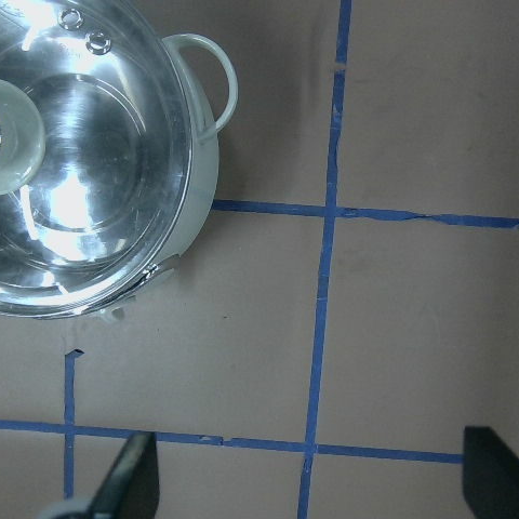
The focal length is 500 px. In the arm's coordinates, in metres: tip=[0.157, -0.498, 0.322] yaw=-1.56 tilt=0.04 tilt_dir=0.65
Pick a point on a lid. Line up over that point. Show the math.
Lid: at (56, 159)
Going straight down, the gripper lands at: (292, 294)
Error right in the picture: about -0.182 m
Error up in the picture: about 0.123 m
Picture right, in the arm's axes = (cos(yaw), sin(yaw)) = (cos(-1.56), sin(-1.56)) = (0.011, -1.000)
Picture up, in the arm's axes = (-sin(yaw), cos(yaw)) = (1.000, 0.011)
Move = error right * picture right + error up * picture up = -0.182 * (0.011, -1.000) + 0.123 * (1.000, 0.011) = (0.121, 0.183) m
New position = tip + move = (0.157, -0.498) + (0.121, 0.183) = (0.278, -0.315) m
Distance to move = sqrt(0.121^2 + 0.183^2) = 0.219 m
Already lined up (within 0.02 m)? 0.219 >= 0.02, so no
